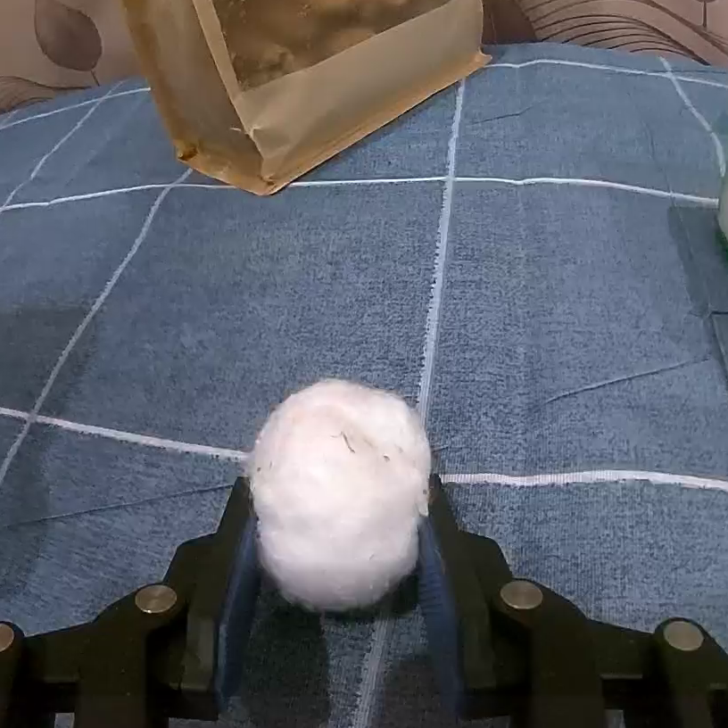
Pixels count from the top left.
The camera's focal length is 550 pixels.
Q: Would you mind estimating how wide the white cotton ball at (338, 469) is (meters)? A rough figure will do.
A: 0.03 m.
